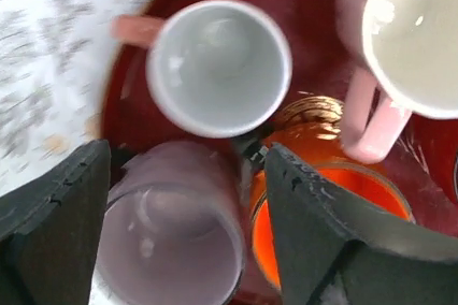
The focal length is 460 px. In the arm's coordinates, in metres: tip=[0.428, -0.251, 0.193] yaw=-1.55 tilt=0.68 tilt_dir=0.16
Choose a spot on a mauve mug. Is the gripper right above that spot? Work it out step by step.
Mauve mug: at (171, 250)
Spot straight below the gripper: (207, 91)
Offset right in the image ≈ -0.025 m
Offset up in the image ≈ -0.116 m
Image right, in the arm's axes = (cos(yaw), sin(yaw)) = (cos(-1.55), sin(-1.55)) = (0.021, -1.000)
Image up, in the arm's axes = (-sin(yaw), cos(yaw)) = (1.000, 0.021)
Move = offset right × image right + offset up × image up = -0.025 × (0.021, -1.000) + (-0.116) × (1.000, 0.021) = (-0.117, 0.023) m
Target = tip + move = (0.428, -0.251) + (-0.117, 0.023) = (0.311, -0.228) m
Distance to move = √((-0.117)² + 0.023²) = 0.119 m
Lined up (within 0.02 m)? 0.119 ≥ 0.02, so no
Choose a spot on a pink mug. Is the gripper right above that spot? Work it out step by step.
Pink mug: at (456, 0)
Spot straight below the gripper: (207, 91)
Offset right in the image ≈ 0.123 m
Offset up in the image ≈ 0.047 m
Image right, in the arm's axes = (cos(yaw), sin(yaw)) = (cos(-1.55), sin(-1.55)) = (0.021, -1.000)
Image up, in the arm's axes = (-sin(yaw), cos(yaw)) = (1.000, 0.021)
Move = offset right × image right + offset up × image up = 0.123 × (0.021, -1.000) + 0.047 × (1.000, 0.021) = (0.050, -0.122) m
Target = tip + move = (0.428, -0.251) + (0.050, -0.122) = (0.478, -0.373) m
Distance to move = √(0.050² + (-0.122)²) = 0.132 m
Lined up (within 0.02 m)? 0.132 ≥ 0.02, so no
